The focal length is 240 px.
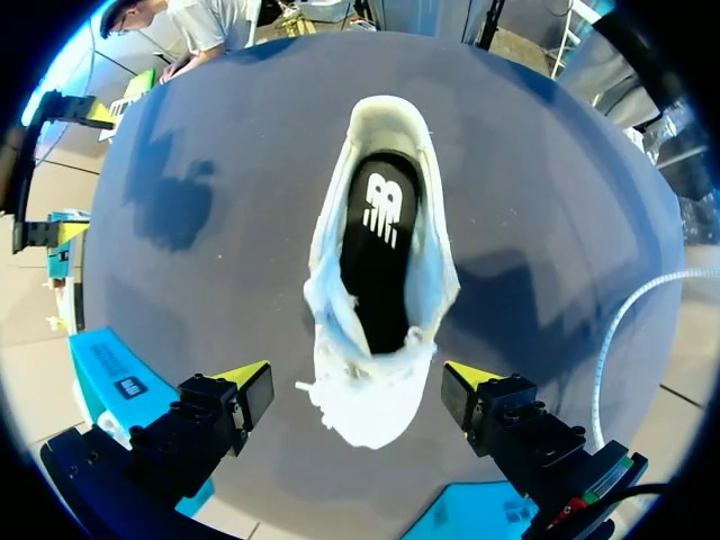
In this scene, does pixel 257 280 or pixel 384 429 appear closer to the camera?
pixel 384 429

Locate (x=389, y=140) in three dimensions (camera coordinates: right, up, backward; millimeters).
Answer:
(20, 88, -136)

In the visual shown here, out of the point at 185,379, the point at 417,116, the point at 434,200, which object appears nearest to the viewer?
the point at 417,116

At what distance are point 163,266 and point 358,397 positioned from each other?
0.337 metres

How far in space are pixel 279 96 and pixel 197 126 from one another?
0.159 metres

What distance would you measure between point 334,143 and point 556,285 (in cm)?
29.8

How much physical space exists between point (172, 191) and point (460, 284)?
1.380 feet

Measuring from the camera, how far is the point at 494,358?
8.41 inches

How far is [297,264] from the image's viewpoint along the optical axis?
0.242 m

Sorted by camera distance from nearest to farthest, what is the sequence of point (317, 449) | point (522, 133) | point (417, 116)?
1. point (417, 116)
2. point (522, 133)
3. point (317, 449)

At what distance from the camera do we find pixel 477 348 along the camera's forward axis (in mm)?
217

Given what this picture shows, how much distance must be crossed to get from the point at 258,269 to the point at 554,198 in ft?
1.166

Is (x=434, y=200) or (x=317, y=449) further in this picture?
(x=317, y=449)

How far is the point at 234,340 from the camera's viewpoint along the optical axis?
0.257 metres

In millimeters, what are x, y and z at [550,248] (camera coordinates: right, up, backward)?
(215, 31, -201)

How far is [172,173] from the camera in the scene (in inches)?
10.79

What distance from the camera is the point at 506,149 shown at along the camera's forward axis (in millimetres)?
206

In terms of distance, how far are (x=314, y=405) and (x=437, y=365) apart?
14.5 centimetres

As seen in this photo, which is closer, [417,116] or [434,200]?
[417,116]

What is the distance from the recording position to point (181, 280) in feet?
0.884

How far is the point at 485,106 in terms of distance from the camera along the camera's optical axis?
20.7cm

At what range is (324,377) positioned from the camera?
184mm

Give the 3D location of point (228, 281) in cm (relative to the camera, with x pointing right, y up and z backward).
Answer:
(-15.5, -0.8, -25.6)
